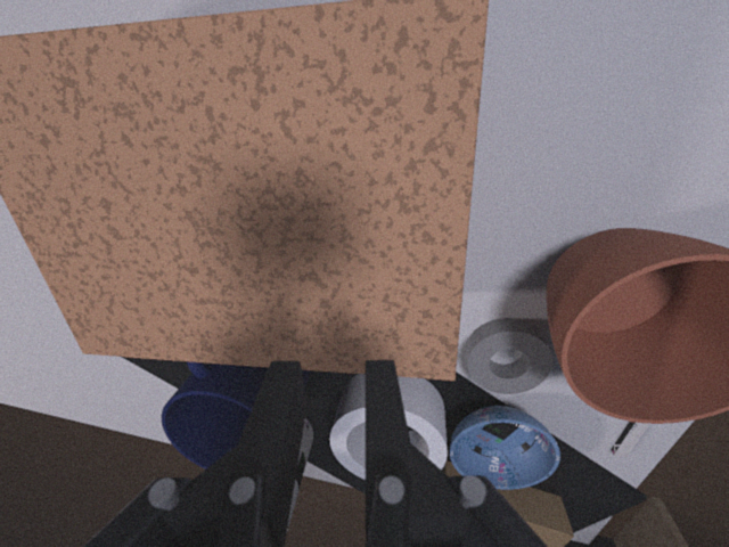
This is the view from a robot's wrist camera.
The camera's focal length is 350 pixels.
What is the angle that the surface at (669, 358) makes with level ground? 79°
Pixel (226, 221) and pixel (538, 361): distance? 10.2 in
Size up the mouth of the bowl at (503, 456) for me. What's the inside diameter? 3.5 in
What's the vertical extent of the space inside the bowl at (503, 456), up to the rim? 1.1 in
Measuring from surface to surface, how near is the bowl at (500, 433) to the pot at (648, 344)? 2.8 in
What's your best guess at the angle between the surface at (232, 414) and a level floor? 88°
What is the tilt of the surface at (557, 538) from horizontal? 2°
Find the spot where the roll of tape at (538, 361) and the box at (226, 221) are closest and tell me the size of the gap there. 1.7 in
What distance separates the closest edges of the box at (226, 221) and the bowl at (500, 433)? 4.4 in
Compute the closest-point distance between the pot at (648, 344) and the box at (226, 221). 2.5 in
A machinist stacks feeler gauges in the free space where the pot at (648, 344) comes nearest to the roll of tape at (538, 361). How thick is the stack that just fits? 0.5 in
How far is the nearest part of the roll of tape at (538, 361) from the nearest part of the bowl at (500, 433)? 0.6 in
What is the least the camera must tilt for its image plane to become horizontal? 28°
